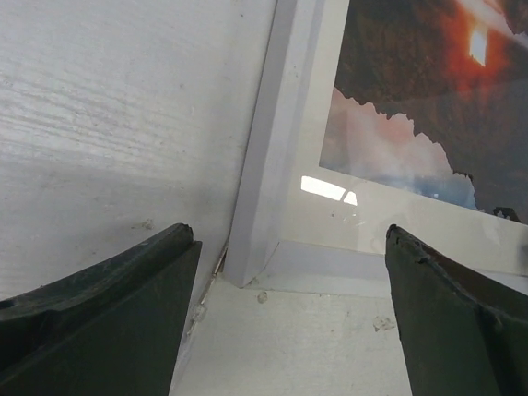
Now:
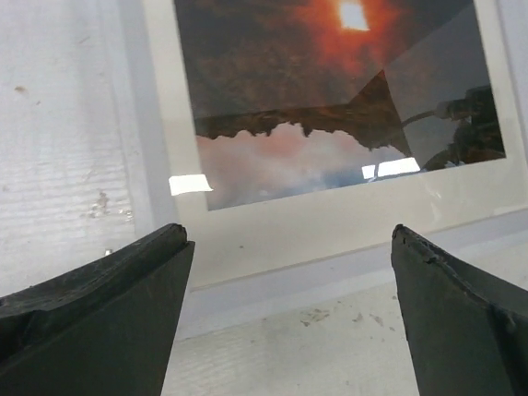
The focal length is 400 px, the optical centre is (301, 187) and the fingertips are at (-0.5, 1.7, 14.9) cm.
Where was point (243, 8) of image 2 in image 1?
out of view
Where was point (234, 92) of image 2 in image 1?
[376, 63]
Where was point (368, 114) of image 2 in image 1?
[462, 139]
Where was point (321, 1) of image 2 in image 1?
[461, 20]
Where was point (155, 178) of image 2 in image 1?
[298, 108]
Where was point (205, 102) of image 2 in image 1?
[351, 58]
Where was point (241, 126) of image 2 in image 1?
[371, 98]
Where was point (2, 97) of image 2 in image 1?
out of view
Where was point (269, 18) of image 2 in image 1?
[422, 12]
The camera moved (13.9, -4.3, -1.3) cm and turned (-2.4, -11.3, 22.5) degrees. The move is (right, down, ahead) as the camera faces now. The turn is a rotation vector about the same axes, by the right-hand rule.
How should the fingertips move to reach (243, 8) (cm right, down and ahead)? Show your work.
Same point in image 1: out of view, so can't triangulate
Depth ≈ 27.9 cm
Right of the camera = (x − centre x) × depth ÷ focal length = (243 − 301) × 27.9 ÷ 400 = -4.0 cm
Down from the camera = (y − centre y) × depth ÷ focal length = (8 − 187) × 27.9 ÷ 400 = -12.5 cm
From the fingertips = (right, down, depth) − fingertips = (-4.0, -12.5, 27.9) − (-0.5, 1.7, 14.9) = (-3.5, -14.2, 13.0) cm
Between the fingers? no
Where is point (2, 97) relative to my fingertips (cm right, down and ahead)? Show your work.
Same point in image 1: out of view, so can't triangulate
Depth ≈ 22.8 cm
Right of the camera ≈ -17.3 cm
Down from the camera ≈ -5.2 cm
From the fingertips = (right, down, depth) − fingertips = (-17.3, -5.2, 22.8) − (-0.5, 1.7, 14.9) = (-16.8, -6.9, 7.9) cm
Between the fingers? no
